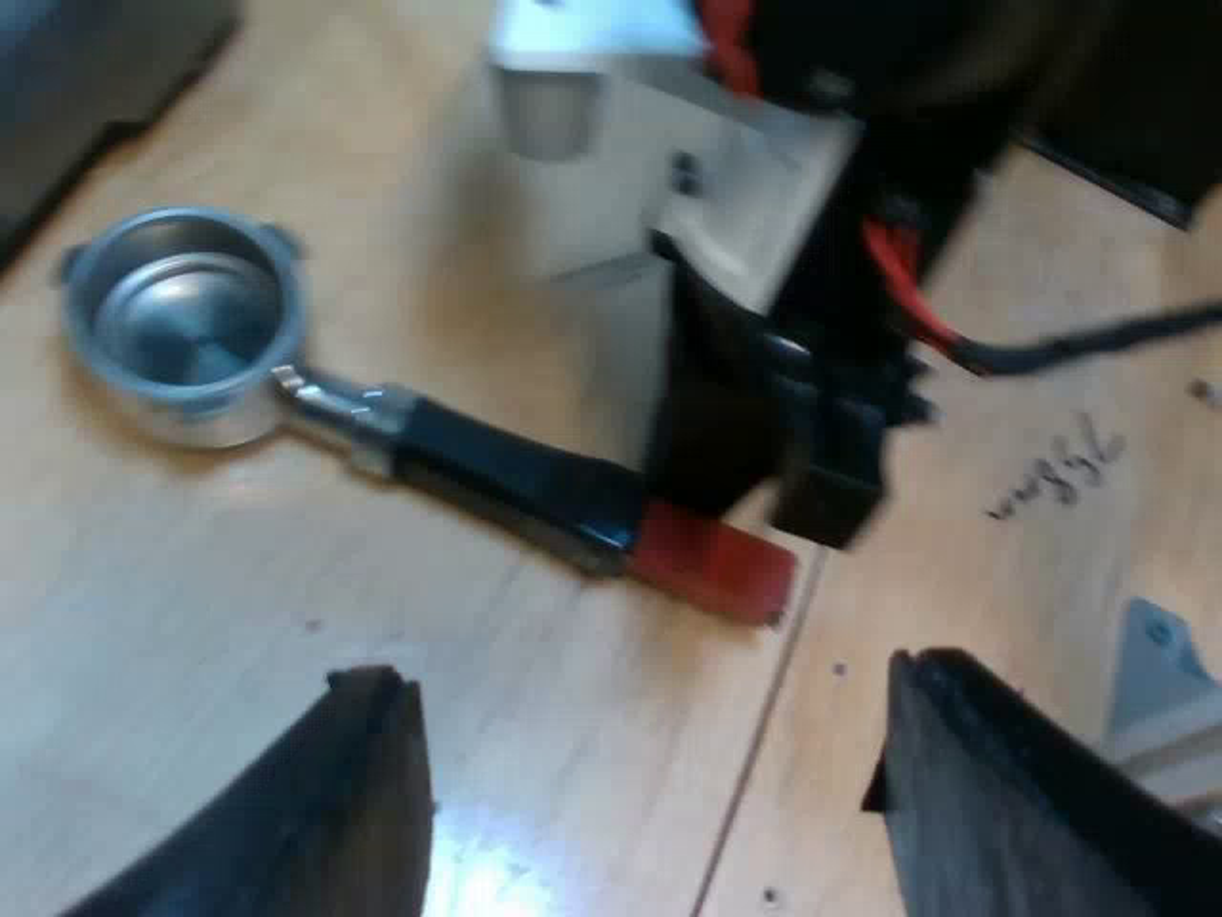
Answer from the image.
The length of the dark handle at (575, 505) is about 2.8 inches.
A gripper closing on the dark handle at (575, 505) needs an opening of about 1.0 inches.
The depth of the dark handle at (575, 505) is 12.6 inches.
